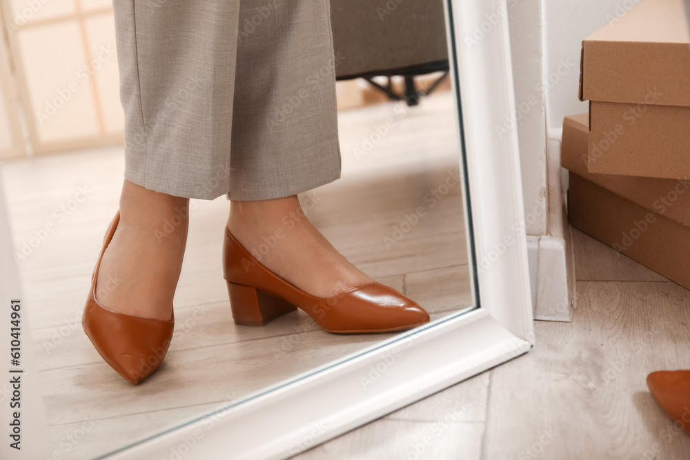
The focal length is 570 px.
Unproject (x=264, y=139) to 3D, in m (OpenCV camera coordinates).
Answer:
(-0.08, -0.09, 0.54)

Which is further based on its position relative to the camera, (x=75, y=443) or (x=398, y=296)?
(x=398, y=296)

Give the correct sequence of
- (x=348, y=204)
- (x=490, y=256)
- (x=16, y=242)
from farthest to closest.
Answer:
(x=348, y=204) > (x=490, y=256) > (x=16, y=242)

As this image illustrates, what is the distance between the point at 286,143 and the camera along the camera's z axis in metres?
0.54

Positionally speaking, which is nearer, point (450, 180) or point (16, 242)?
point (16, 242)

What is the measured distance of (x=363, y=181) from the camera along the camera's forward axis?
0.79 metres

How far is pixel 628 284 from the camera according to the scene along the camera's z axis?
0.63 meters

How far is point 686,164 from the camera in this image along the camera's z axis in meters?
0.52

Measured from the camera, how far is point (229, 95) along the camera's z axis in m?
0.47

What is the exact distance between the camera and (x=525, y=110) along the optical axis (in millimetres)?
562

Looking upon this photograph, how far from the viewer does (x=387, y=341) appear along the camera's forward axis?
19.3 inches

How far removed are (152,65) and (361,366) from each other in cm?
29

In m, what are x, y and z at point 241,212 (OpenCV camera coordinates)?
(-0.11, -0.02, 0.59)

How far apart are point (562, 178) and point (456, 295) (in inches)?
15.1

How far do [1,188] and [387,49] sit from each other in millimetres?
618

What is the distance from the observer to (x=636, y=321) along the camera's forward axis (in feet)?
1.82

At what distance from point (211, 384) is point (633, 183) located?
1.64 ft

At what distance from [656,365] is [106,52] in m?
0.59

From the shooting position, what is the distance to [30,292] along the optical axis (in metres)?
0.42

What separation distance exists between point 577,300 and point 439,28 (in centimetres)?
32

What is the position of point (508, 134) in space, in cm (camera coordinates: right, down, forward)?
(14, -8, 50)

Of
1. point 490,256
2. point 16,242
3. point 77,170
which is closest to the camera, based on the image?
point 16,242

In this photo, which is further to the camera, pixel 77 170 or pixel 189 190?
pixel 77 170
